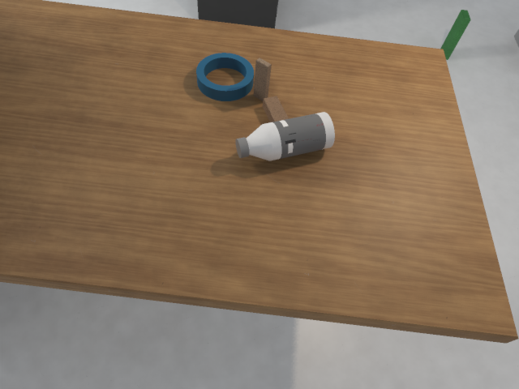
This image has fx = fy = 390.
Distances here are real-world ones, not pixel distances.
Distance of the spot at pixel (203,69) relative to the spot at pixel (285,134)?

roughly 9 inches

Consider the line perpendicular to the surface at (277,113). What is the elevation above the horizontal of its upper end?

roughly 90°

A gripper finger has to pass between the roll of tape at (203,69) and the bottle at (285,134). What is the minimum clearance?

roughly 4 inches

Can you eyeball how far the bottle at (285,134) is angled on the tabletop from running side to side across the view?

roughly 18°

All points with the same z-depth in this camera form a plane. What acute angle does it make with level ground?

roughly 33°

